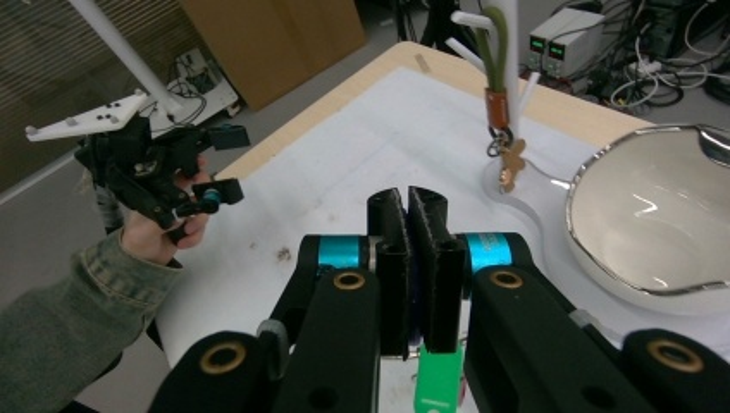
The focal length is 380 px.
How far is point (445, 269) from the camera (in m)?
0.079
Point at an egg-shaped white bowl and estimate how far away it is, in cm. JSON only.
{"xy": [648, 205], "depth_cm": 31.2}
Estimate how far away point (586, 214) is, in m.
0.307
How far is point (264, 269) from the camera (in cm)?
44.8
